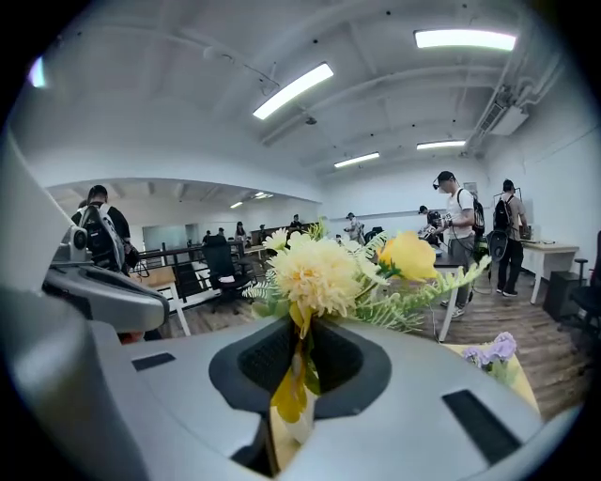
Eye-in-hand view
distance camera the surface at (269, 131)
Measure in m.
3.11 metres
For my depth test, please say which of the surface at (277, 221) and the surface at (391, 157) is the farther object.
the surface at (277, 221)
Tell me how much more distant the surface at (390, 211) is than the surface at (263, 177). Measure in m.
1.13 metres
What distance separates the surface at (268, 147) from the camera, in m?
3.55 metres
